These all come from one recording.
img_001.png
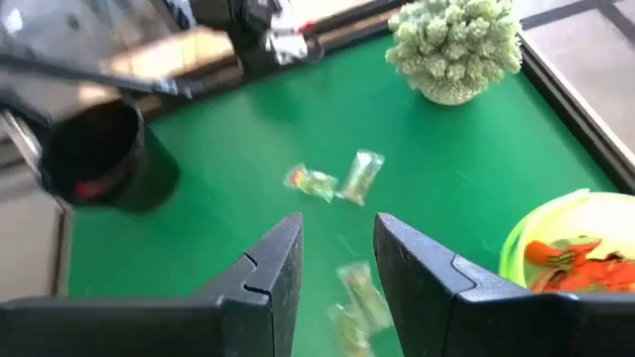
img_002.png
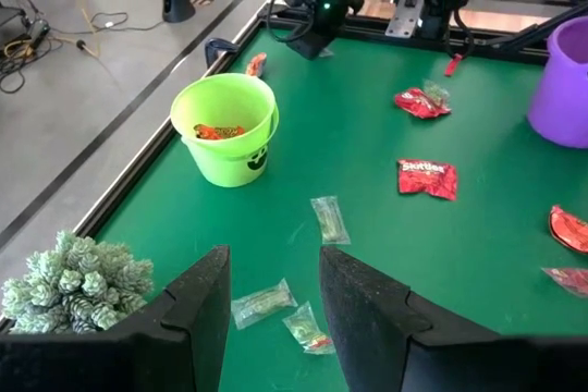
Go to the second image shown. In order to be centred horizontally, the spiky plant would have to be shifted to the right.
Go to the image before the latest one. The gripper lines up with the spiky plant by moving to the right.
